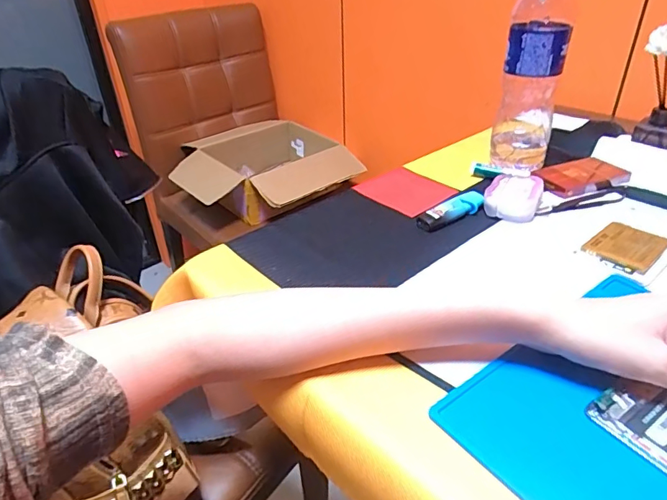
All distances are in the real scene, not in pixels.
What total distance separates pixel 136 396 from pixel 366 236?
0.265m

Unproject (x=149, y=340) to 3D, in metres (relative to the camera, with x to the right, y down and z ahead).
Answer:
(-0.118, 0.058, 0.309)

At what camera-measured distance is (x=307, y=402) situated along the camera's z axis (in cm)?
32.2

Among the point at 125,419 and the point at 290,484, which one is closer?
the point at 125,419

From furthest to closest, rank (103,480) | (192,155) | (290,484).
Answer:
(192,155)
(290,484)
(103,480)

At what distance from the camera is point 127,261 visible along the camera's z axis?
758mm

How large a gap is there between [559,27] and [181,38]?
0.973 meters

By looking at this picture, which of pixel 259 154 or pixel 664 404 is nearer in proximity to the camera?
pixel 664 404

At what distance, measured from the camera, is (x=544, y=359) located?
0.334 m

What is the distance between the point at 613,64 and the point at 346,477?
75.4 cm

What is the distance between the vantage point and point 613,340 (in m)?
0.291

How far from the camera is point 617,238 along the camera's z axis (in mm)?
454

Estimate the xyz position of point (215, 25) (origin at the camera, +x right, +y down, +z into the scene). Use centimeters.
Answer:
(-31.1, -59.2, 126.8)

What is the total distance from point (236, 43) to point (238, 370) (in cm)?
120.0

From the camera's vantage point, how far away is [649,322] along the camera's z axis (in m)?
0.296

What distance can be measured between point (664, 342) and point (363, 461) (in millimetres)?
195

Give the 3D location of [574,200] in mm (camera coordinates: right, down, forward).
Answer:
(261, -54, 523)

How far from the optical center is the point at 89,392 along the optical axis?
0.252m

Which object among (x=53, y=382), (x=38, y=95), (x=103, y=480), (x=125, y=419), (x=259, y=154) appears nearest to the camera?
(x=53, y=382)

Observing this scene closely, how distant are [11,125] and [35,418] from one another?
58.9 cm

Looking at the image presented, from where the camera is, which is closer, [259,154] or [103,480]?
[103,480]

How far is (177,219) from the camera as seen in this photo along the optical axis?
1260mm

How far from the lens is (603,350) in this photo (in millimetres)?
292
